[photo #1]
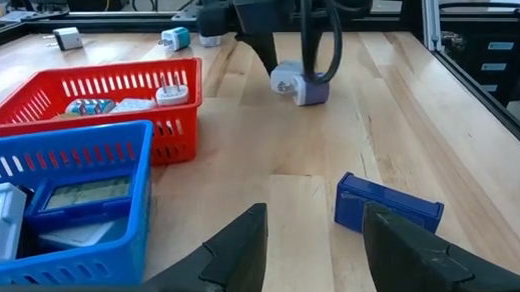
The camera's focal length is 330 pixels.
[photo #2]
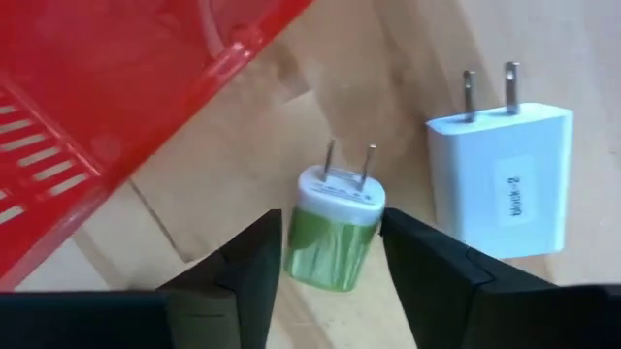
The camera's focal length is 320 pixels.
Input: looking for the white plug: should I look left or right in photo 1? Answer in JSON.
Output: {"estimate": "left"}
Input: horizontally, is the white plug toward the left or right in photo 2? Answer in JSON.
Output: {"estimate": "right"}
